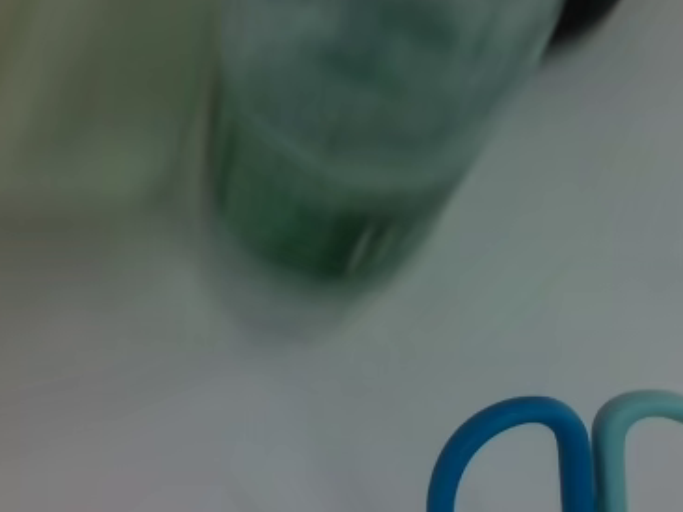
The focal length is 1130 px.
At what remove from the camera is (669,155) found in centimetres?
35.6

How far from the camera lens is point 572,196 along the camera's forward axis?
347mm

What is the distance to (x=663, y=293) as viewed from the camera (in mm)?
338

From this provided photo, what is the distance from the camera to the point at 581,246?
0.340 m
